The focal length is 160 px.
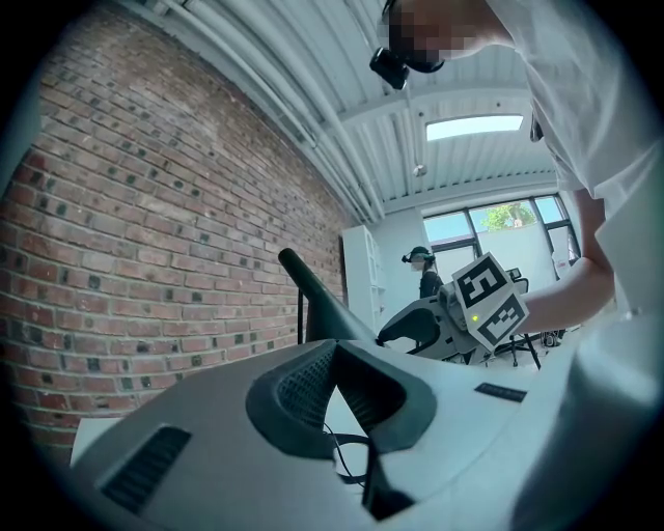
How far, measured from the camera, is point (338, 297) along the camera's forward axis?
152.8cm

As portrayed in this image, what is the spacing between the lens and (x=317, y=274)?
126.7 cm

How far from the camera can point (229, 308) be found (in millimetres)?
579

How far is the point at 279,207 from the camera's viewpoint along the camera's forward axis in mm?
967

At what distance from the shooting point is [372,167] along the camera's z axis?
6.619 ft

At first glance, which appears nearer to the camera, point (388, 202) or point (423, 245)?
point (423, 245)

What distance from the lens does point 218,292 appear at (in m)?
0.55

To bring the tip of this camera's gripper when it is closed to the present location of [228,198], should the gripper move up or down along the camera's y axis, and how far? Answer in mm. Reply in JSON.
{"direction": "up", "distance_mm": 363}

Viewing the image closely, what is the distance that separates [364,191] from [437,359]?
8.107 feet

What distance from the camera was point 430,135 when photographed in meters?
1.11

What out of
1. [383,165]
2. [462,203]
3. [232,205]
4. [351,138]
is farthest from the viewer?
[462,203]

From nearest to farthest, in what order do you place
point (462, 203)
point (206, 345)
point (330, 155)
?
point (206, 345), point (330, 155), point (462, 203)

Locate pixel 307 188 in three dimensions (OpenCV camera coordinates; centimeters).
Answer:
(-22.8, -68.9, 134.7)

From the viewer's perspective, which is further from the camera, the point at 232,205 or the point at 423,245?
the point at 423,245

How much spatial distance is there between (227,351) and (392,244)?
271.8 cm

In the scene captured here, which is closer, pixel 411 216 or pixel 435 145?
pixel 435 145

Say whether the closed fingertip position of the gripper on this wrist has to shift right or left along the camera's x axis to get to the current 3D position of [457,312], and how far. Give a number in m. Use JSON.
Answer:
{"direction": "right", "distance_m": 0.146}

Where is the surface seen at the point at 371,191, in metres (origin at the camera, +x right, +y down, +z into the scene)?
(0.536, -0.979, 1.986)

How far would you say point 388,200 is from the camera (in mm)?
2819

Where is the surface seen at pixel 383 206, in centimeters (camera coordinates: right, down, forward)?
(98.2, -109.0, 285.1)

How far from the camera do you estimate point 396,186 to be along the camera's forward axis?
7.978 feet

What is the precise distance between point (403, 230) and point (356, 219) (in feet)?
2.86

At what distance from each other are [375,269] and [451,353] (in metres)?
1.67

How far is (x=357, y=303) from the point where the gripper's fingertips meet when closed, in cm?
144.4

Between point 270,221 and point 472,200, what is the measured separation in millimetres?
3327

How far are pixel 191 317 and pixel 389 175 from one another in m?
2.74

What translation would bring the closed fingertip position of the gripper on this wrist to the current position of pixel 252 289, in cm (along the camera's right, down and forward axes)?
(-39.3, 7.6, 59.3)
